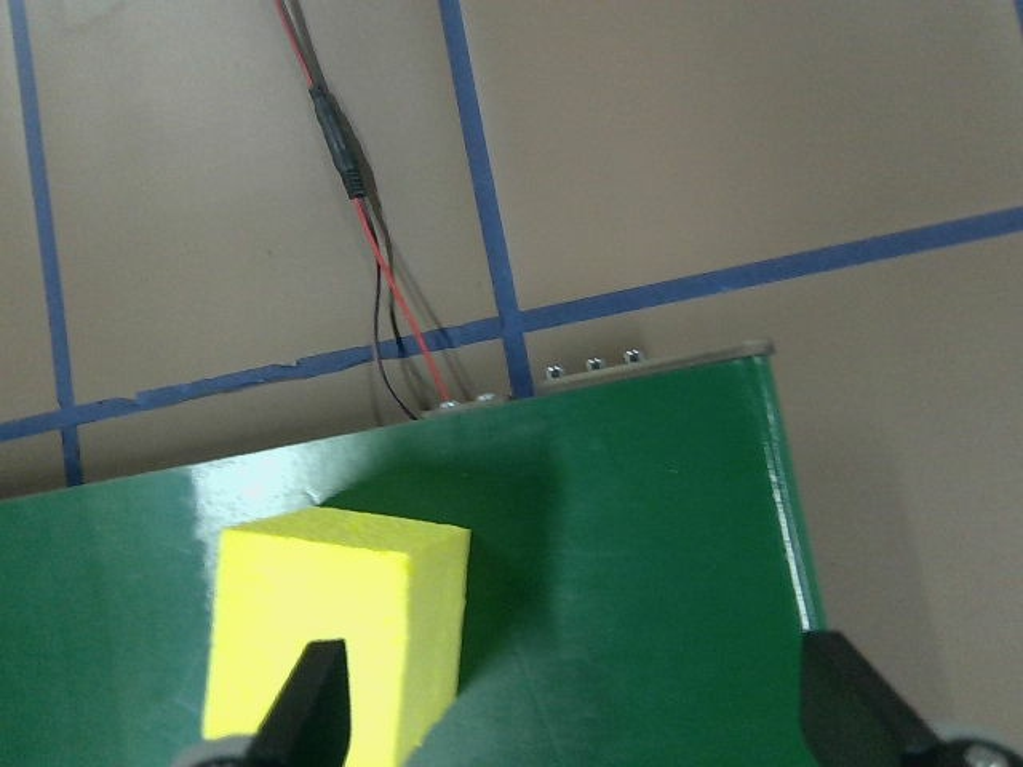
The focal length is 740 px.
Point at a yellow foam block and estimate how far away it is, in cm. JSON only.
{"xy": [374, 582], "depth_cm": 20.5}
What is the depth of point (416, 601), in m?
0.211
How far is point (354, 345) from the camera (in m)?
0.350
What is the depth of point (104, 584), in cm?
29.0
